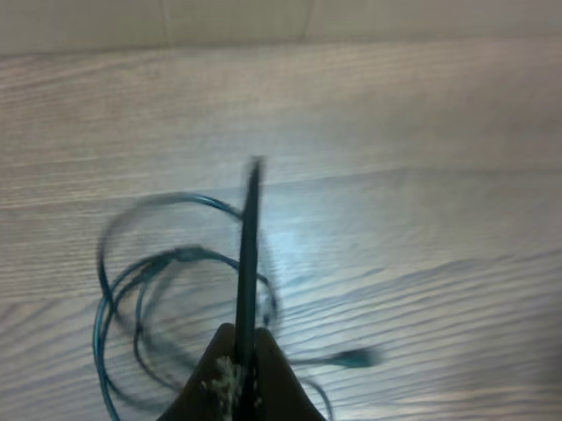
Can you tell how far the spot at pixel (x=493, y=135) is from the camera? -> 43.0 cm
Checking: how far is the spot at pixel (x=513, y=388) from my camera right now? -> 36.7 cm
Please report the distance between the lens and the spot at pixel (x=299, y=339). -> 35.0 cm
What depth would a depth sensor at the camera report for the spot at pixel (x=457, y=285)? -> 38.3 cm
